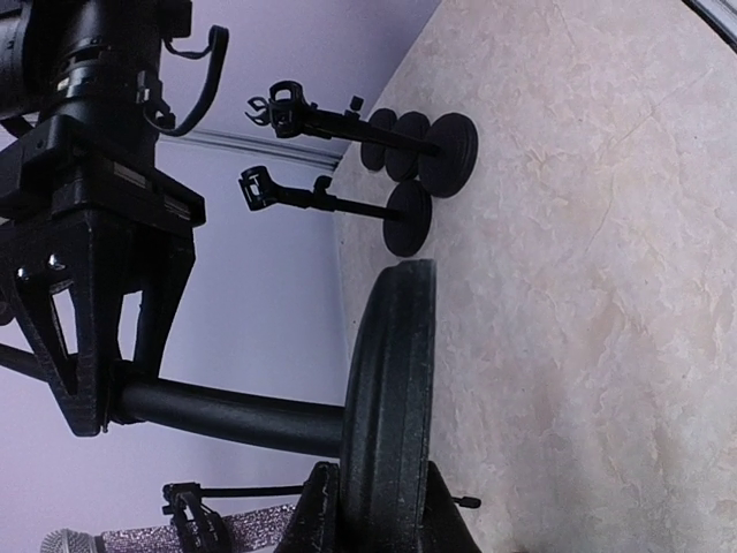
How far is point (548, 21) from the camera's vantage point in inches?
13.70

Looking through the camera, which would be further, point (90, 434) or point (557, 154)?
point (557, 154)

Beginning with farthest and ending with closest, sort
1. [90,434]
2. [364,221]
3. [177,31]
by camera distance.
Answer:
[364,221] > [177,31] > [90,434]

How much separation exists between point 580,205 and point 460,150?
18.8 centimetres

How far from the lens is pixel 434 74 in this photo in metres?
0.554

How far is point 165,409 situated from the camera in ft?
0.399

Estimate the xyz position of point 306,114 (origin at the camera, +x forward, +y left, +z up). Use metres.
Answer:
(0.411, 0.067, 0.174)

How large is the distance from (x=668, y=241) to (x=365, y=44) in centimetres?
66.8

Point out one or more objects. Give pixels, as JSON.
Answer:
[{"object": "sparkly microphone", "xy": [150, 538]}]

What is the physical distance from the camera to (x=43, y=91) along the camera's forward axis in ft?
0.440

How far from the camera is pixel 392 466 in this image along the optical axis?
0.070 metres

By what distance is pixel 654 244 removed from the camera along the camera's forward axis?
0.815 feet

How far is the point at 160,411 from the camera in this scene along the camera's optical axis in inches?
4.80

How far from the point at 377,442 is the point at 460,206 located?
43.5 centimetres

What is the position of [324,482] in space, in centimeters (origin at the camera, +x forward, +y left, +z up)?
(7.8, 1.0, -4.3)

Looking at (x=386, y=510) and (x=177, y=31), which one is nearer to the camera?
(x=386, y=510)

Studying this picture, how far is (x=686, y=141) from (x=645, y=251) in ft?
0.297

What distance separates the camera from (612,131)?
286mm
